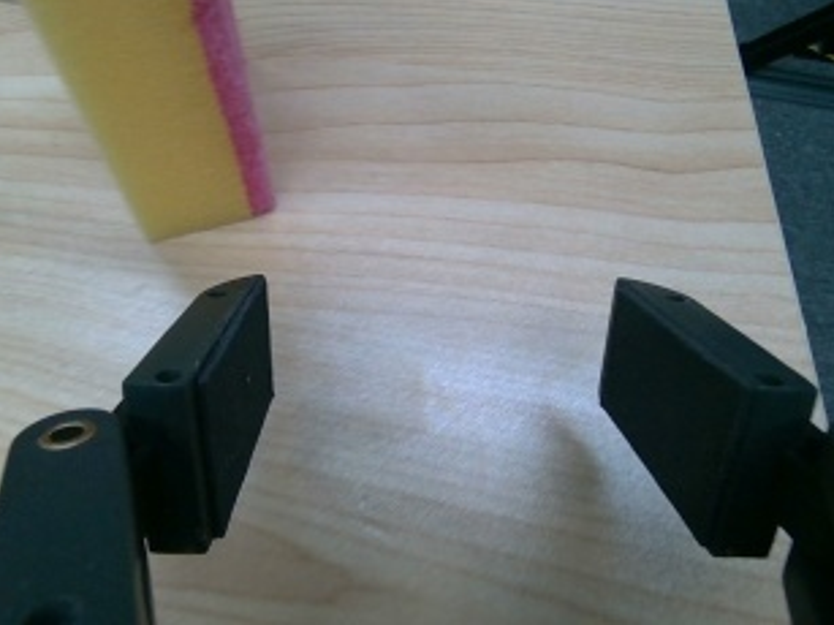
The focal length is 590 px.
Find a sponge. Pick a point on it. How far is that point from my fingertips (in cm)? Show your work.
Where the fingertips would meet: at (436, 333), depth: about 11.2 cm
Sponge: at (148, 96), depth: about 10.7 cm
Forward = object depth - fingertip depth = 10.7 - 11.2 = -0.5 cm
Right of the fingertips: about -5.3 cm
Down from the fingertips: about -4.3 cm
Straight-line distance = sqrt(forward^2 + right^2 + down^2) = sqrt((-0.5)^2 + (-5.3)^2 + (-4.3)^2) = 6.8 cm
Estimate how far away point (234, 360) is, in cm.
7.9
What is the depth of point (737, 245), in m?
0.137
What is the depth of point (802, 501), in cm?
6.5
